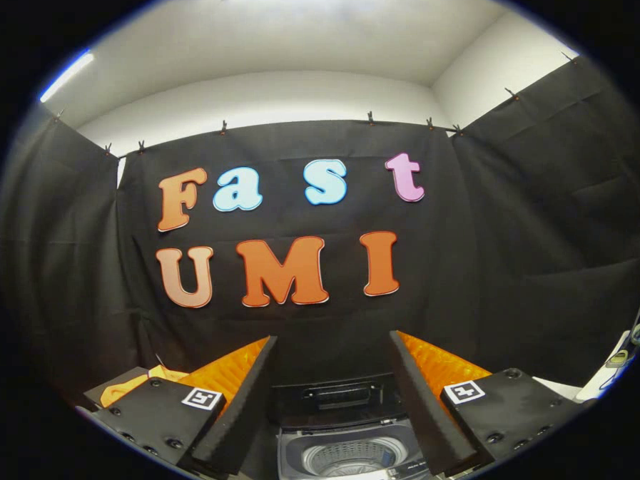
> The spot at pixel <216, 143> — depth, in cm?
Roughly 107.1 cm from the viewpoint.
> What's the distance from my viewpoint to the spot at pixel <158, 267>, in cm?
Depth: 95.8 cm.
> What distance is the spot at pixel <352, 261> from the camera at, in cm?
100.6 cm, roughly.
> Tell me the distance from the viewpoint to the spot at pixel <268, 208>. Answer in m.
That's 1.027 m.
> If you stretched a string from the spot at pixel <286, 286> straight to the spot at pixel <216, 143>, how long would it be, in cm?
Roughly 94.6 cm.
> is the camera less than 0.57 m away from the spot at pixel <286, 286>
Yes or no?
No
